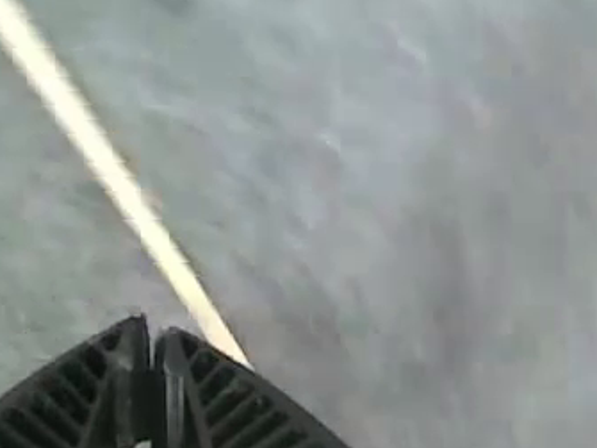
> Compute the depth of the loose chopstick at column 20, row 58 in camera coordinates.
176 millimeters
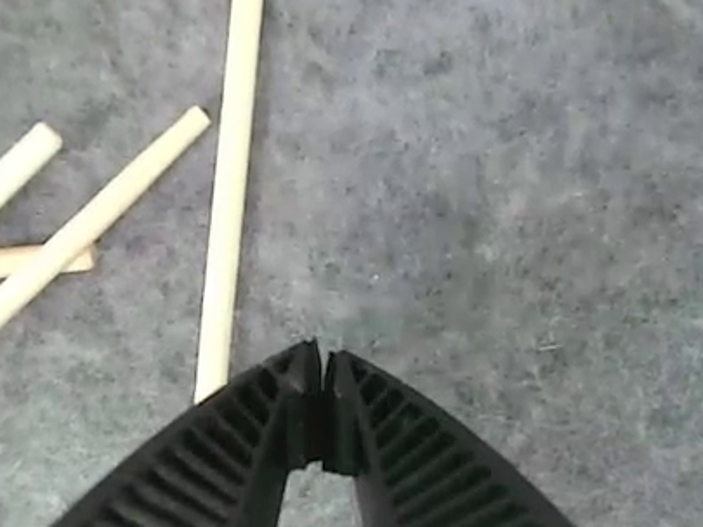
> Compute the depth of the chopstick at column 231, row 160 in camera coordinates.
146 millimeters
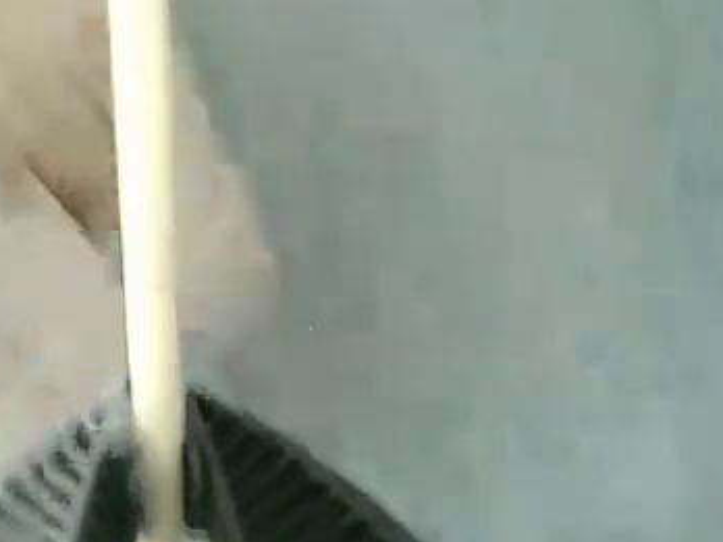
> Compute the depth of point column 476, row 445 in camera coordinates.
271 millimeters
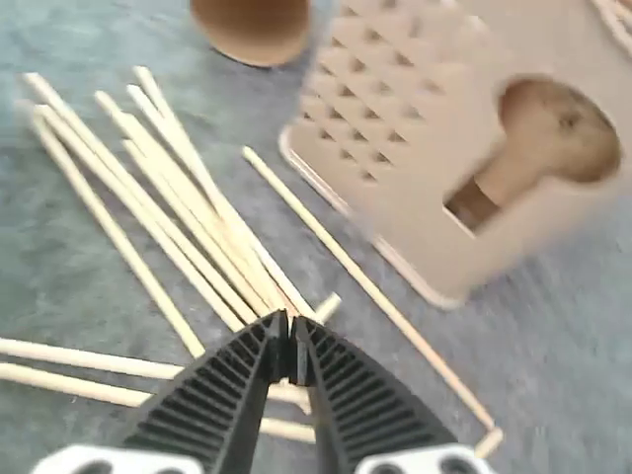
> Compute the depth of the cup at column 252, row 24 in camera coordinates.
295 millimeters
